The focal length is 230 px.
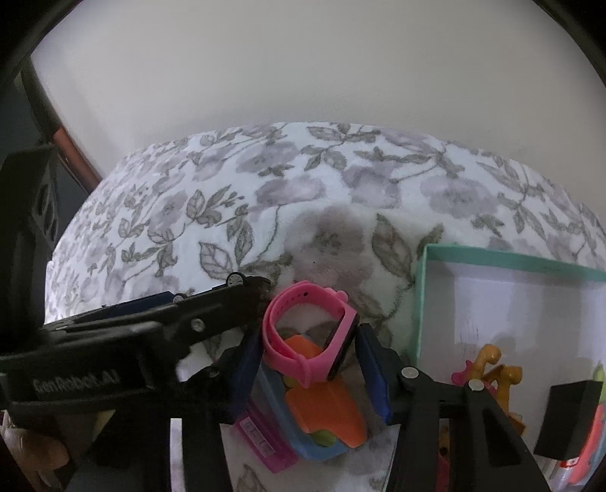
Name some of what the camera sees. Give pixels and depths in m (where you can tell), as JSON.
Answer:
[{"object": "pink watch", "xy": [311, 337]}, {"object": "magenta lighter", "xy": [261, 443], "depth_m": 0.101}, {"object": "teal box", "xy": [424, 303]}]

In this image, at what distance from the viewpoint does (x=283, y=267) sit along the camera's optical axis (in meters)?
0.167

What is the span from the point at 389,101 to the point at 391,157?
0.099 m

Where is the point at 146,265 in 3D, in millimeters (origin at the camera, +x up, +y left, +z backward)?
(1, 170, -204)

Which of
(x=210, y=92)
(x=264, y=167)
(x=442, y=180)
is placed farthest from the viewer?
(x=210, y=92)

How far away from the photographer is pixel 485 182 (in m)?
0.169

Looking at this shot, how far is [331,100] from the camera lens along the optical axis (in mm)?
255

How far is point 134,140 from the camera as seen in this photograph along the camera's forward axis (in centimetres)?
47.8

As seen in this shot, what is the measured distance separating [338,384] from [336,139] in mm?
247

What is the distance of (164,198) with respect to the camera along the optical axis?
0.262 m

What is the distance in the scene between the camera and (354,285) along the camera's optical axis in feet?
0.489

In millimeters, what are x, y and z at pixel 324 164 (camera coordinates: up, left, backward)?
(103, -17, -219)

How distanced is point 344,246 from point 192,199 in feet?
0.618

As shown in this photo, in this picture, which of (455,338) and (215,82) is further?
(215,82)

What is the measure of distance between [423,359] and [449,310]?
0.115ft

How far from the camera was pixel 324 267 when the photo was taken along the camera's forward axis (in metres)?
0.160

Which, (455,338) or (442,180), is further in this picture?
(442,180)

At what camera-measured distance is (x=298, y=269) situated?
0.164m
